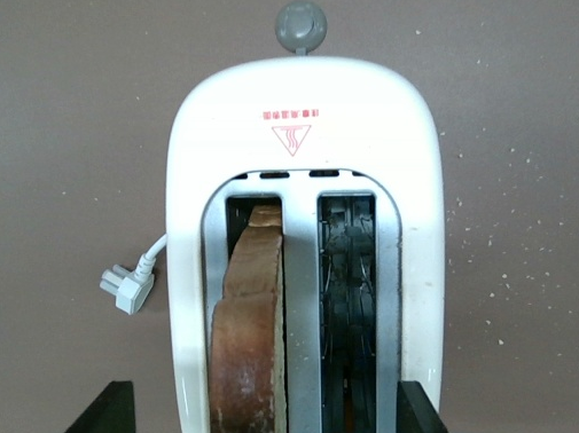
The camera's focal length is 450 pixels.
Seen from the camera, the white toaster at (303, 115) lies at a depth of 19 cm.
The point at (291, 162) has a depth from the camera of 20 cm.
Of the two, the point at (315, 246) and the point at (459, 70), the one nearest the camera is the point at (315, 246).
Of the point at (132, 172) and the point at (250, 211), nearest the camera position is the point at (250, 211).
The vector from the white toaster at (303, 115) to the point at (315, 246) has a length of 6 cm.
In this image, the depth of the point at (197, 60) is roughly 36 cm.
